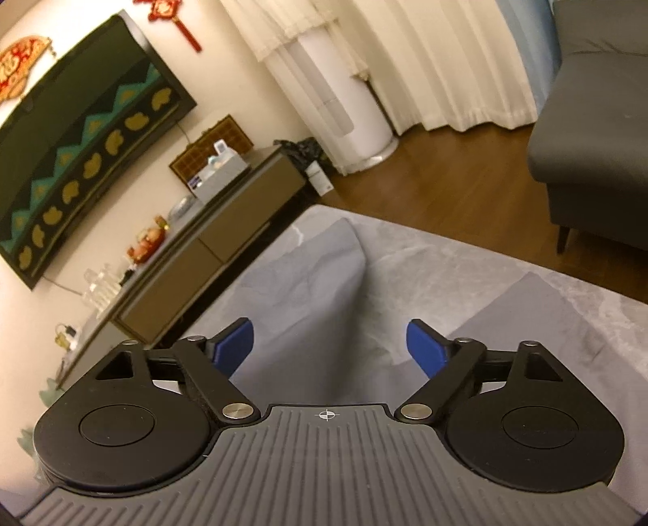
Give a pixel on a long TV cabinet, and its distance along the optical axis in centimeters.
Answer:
(211, 259), 137.5 centimeters

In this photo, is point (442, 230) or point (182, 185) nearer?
point (442, 230)

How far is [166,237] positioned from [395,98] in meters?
1.502

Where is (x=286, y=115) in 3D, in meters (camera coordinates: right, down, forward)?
(-0.276, -0.926, 1.778)

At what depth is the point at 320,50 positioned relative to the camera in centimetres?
131.7

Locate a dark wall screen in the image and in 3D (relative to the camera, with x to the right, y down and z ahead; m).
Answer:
(81, 162), at (-1.292, -0.510, 1.125)

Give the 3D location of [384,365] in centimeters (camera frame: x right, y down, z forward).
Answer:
(5.4, 10.2, 27.6)

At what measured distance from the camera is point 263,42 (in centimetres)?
125.5

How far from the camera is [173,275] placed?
129.2cm

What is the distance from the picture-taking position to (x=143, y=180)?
142.8cm

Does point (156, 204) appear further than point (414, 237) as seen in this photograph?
Yes

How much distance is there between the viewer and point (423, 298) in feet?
0.991

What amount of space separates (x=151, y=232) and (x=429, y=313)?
1.485 meters

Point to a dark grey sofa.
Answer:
[595,146]

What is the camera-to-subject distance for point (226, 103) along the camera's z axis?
1565 mm

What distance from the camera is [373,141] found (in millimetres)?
1644

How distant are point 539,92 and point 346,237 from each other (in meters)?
1.261

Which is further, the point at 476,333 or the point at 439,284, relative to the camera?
the point at 439,284

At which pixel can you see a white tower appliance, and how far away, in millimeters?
[348, 105], 1506 millimeters

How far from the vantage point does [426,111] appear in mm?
1520

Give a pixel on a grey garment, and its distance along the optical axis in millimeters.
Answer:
(308, 283), 437 millimeters

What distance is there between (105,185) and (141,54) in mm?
754

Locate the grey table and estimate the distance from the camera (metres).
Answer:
[466,267], 0.292 metres
